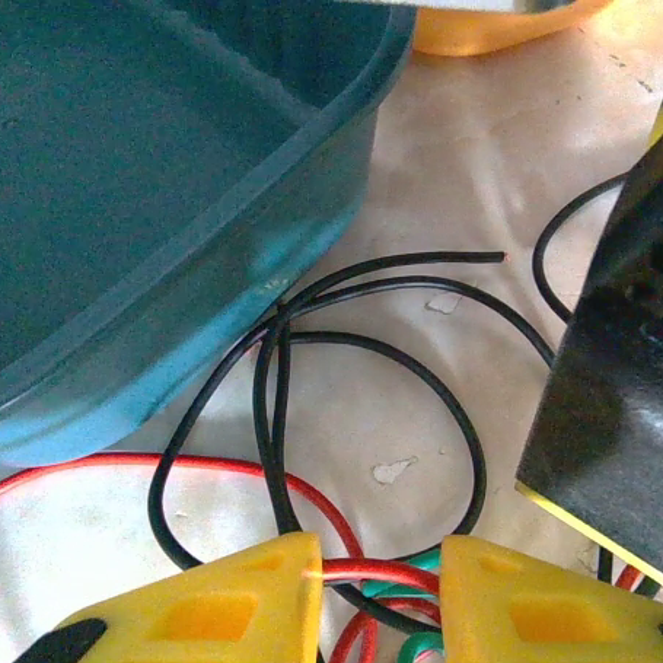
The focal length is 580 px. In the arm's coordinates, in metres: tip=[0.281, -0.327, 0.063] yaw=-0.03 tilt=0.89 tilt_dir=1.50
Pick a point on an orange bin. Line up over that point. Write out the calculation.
Orange bin: at (446, 32)
Spot straight below the gripper: (372, 578)
Offset right in the image ≈ 0.022 m
Offset up in the image ≈ 0.168 m
Image right, in the arm's axes = (cos(yaw), sin(yaw)) = (cos(-0.03), sin(-0.03)) = (1.000, -0.030)
Image up, in the arm's axes = (-sin(yaw), cos(yaw)) = (0.030, 1.000)
Move = offset right × image right + offset up × image up = 0.022 × (1.000, -0.030) + 0.168 × (0.030, 1.000) = (0.027, 0.167) m
New position = tip + move = (0.281, -0.327) + (0.027, 0.167) = (0.308, -0.160) m
Length of the move = √(0.027² + 0.167²) = 0.169 m
Already lined up (within 0.02 m)? 0.169 ≥ 0.02, so no
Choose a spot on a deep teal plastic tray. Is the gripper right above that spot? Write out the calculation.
Deep teal plastic tray: at (142, 163)
Spot straight below the gripper: (372, 578)
Offset right in the image ≈ -0.074 m
Offset up in the image ≈ 0.121 m
Image right, in the arm's axes = (cos(yaw), sin(yaw)) = (cos(-0.03), sin(-0.03)) = (1.000, -0.030)
Image up, in the arm's axes = (-sin(yaw), cos(yaw)) = (0.030, 1.000)
Move = offset right × image right + offset up × image up = -0.074 × (1.000, -0.030) + 0.121 × (0.030, 1.000) = (-0.070, 0.123) m
New position = tip + move = (0.281, -0.327) + (-0.070, 0.123) = (0.211, -0.204) m
Length of the move = √((-0.070)² + 0.123²) = 0.142 m
Lined up (within 0.02 m)? 0.142 ≥ 0.02, so no
